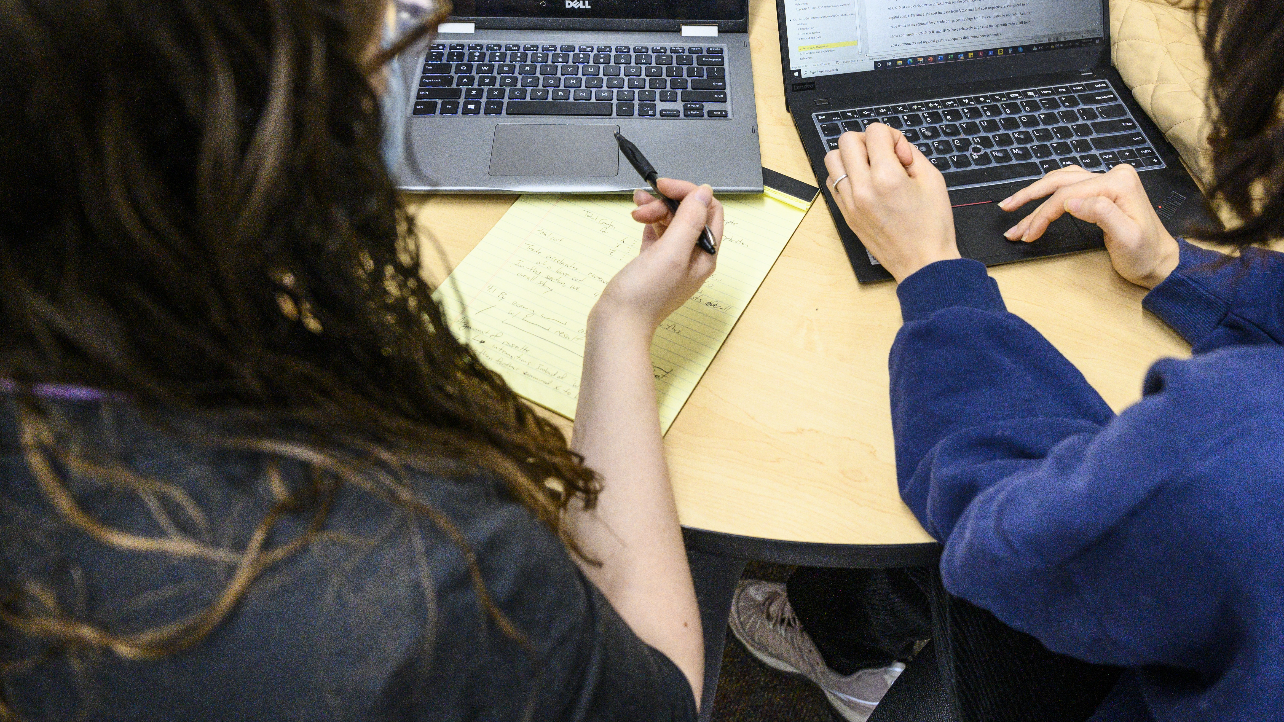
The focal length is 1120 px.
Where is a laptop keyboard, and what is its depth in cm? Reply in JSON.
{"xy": [1008, 131], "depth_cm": 99.5}
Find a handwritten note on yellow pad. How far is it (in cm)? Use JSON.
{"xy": [575, 271], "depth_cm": 88.5}
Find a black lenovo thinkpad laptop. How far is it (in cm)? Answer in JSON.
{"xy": [963, 31], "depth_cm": 102.9}
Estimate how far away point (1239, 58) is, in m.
0.696
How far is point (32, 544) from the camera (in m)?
0.515
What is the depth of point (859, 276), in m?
0.895
